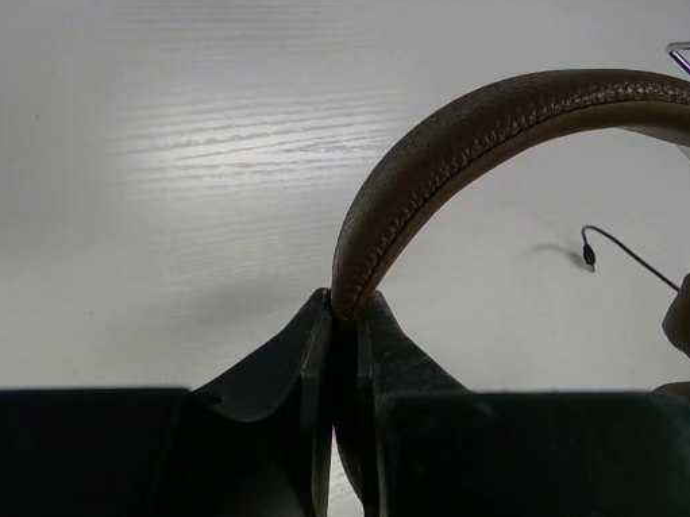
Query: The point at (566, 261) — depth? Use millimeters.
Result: 411 mm
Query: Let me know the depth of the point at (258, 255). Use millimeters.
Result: 311 mm
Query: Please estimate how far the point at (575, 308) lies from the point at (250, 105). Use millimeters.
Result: 291 mm
